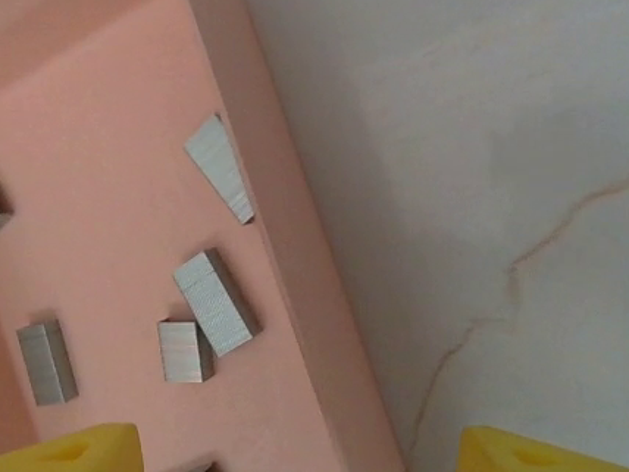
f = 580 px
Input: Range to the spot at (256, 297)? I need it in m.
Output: 0.15 m
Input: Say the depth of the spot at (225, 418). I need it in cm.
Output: 16 cm
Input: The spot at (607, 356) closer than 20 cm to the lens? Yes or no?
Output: Yes
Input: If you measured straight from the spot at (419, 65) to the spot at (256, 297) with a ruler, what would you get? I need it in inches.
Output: 3 in
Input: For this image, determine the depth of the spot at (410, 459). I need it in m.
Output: 0.14 m
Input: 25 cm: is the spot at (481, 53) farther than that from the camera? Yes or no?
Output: No
